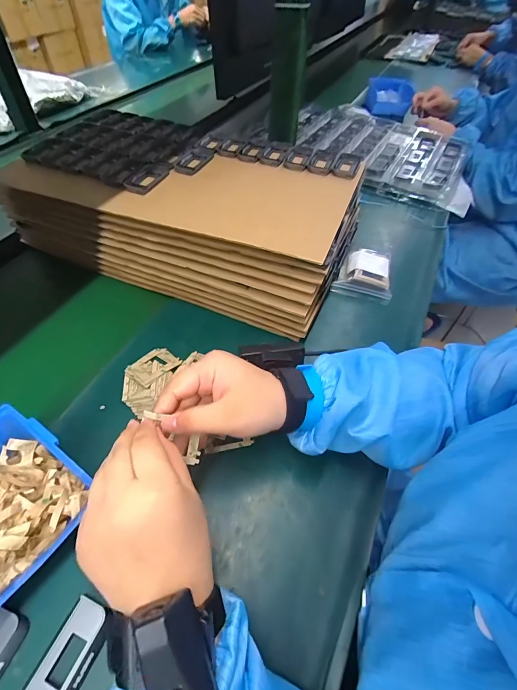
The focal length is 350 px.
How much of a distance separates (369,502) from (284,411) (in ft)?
0.490

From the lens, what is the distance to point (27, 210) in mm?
520

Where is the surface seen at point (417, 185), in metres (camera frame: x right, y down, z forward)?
(0.325, -0.327, 0.708)

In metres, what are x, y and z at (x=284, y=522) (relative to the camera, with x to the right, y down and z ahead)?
(0.026, 0.175, 0.341)

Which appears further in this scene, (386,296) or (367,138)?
(367,138)

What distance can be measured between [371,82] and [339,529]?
1.269 meters

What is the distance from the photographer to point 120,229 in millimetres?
479

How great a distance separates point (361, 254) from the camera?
1.871 feet

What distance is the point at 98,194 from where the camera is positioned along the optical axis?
485 mm

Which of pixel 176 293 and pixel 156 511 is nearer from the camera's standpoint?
pixel 156 511

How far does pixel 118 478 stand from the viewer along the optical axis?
9.03 inches

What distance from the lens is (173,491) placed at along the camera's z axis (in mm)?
230

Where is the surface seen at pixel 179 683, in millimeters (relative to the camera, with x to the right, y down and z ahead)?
(-39, 166, 169)

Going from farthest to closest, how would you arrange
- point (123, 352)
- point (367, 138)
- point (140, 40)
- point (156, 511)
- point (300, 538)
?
point (140, 40)
point (367, 138)
point (123, 352)
point (300, 538)
point (156, 511)

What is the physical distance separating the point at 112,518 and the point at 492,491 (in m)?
0.265

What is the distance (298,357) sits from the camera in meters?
0.363

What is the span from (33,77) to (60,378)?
1047 millimetres

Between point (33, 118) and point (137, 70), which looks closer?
point (33, 118)

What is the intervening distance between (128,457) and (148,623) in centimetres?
9.9

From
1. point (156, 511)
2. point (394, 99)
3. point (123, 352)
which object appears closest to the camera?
point (156, 511)

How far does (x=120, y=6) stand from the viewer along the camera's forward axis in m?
1.494

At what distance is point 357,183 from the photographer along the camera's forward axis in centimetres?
53.0

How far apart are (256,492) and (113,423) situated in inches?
7.01
